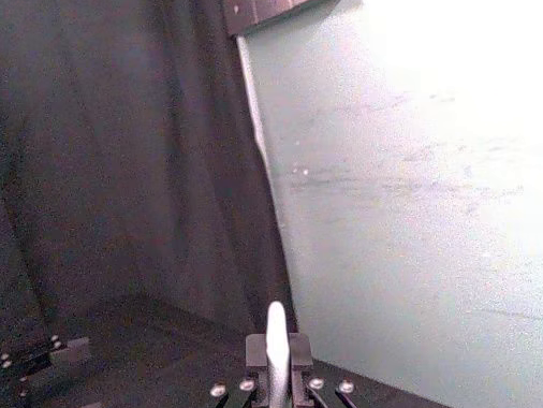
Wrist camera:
### The surface at <433, 30> is how far from the camera?
Approximately 620 millimetres.

### Of the two, the surface at <542, 374> and the surface at <244, 246>, which is closest to the camera?
The surface at <542, 374>.

### Which one's nearer, the surface at <455, 11> or the surface at <352, 95>?
The surface at <455, 11>.

### how far away is the surface at <483, 373> from the camera in this shot
Approximately 714 millimetres.

